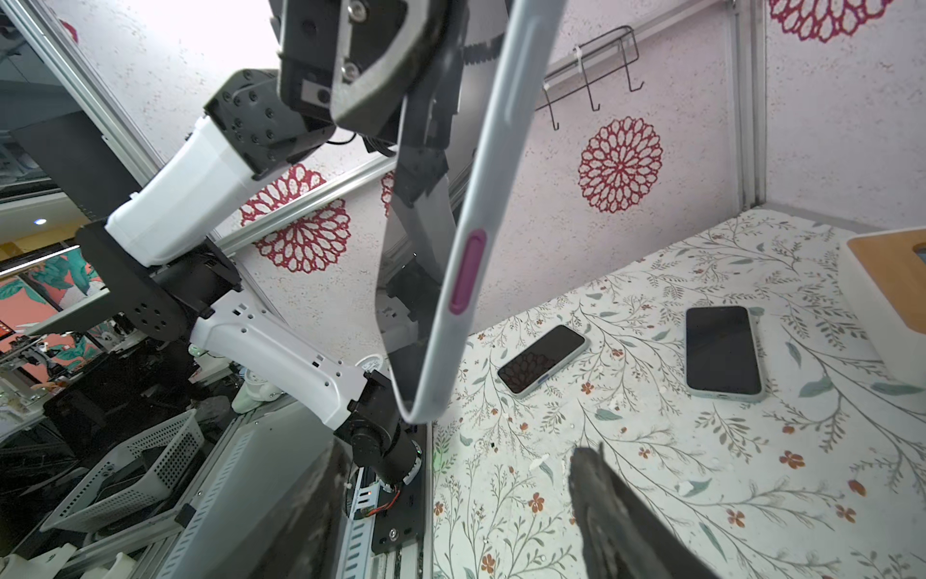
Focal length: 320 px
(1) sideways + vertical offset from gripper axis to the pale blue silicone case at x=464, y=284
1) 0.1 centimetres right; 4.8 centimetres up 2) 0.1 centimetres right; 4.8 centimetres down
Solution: 1) 0.1 centimetres right; 4.8 centimetres up
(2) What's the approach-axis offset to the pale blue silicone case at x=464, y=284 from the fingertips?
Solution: 1.7 centimetres
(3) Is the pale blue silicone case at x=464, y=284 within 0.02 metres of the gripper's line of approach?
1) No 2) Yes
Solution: 1) No
